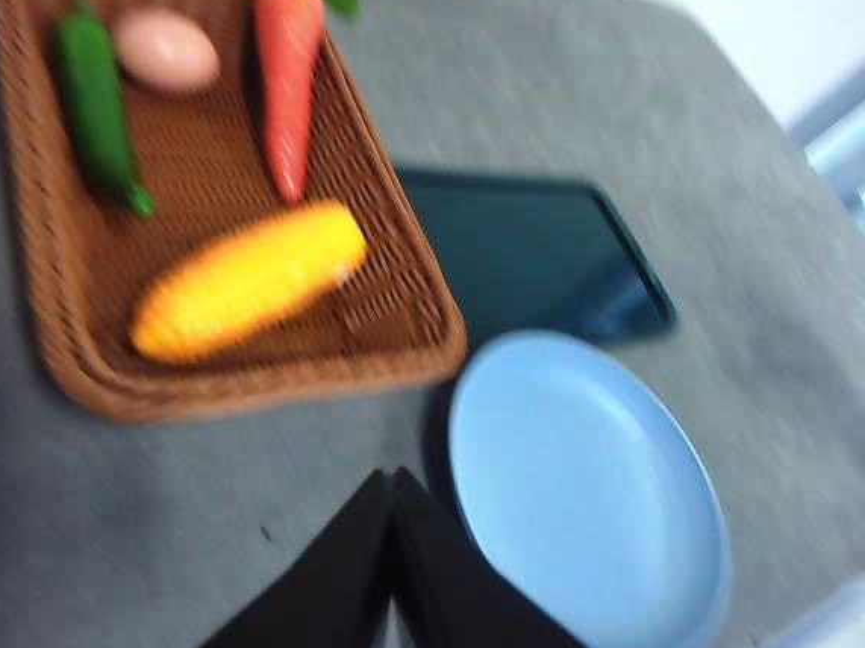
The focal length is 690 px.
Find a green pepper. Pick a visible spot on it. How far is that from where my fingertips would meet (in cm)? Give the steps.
Where the fingertips would meet: pixel (397, 486), depth ~ 12.3 cm
Green pepper: pixel (94, 94), depth ~ 35.1 cm
Ahead = object depth - fingertip depth = 35.1 - 12.3 = 22.8 cm
Right of the fingertips ~ -15.1 cm
Down from the fingertips ~ -14.5 cm
Distance = sqrt(ahead**2 + right**2 + down**2) = sqrt(22.8**2 + (-15.1)**2 + (-14.5)**2) = 31.0 cm
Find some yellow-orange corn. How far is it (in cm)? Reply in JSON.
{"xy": [246, 279], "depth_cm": 31.7}
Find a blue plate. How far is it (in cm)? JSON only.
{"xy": [587, 497], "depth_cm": 42.4}
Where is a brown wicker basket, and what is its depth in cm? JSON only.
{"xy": [76, 380], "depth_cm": 24.4}
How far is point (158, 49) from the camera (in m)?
0.39
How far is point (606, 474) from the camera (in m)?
0.44
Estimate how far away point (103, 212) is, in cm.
35.0
